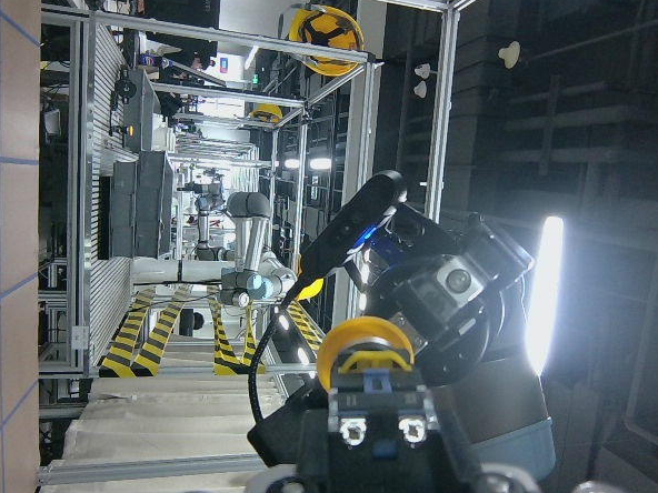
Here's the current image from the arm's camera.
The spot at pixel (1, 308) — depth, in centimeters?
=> Around 91.6cm.
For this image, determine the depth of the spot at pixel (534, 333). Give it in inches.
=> Depth: 22.8in.
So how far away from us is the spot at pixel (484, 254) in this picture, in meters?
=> Somewhere near 0.270m.
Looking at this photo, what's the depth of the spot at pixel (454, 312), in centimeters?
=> Approximately 23.4cm.
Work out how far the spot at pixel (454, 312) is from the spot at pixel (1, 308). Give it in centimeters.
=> Roughly 92.8cm in a straight line.
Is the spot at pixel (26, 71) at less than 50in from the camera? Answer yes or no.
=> yes
